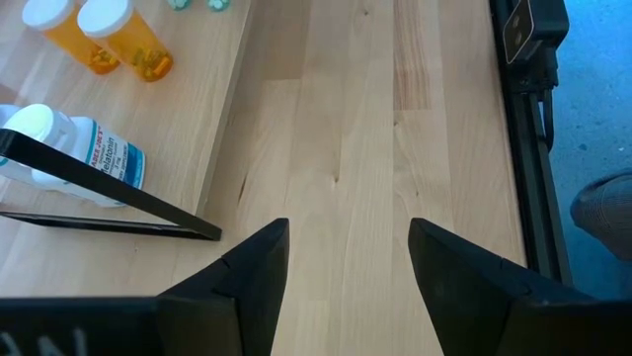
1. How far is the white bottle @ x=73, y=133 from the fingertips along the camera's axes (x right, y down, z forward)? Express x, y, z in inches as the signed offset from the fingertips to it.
(-6.7, -2.0, 3.8)
